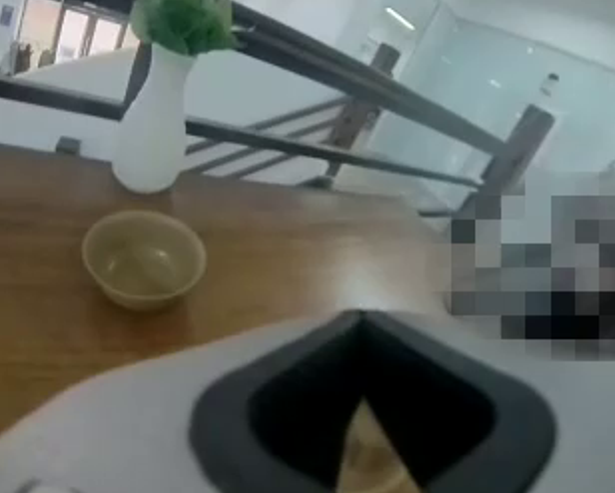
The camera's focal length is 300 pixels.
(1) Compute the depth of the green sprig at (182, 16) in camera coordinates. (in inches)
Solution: 10.2 in.
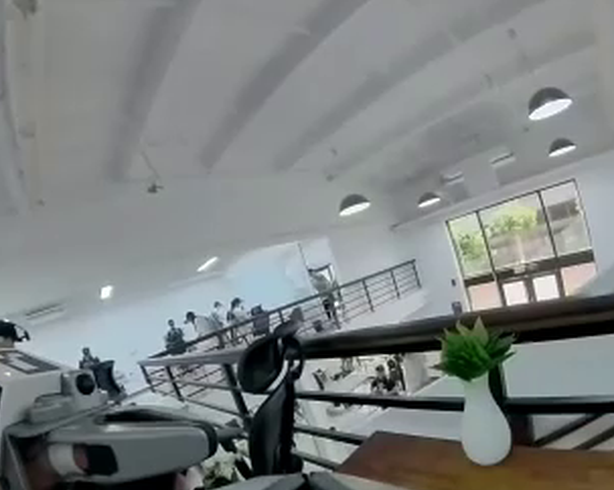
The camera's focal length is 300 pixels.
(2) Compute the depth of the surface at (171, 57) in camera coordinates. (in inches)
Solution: 100.7 in.
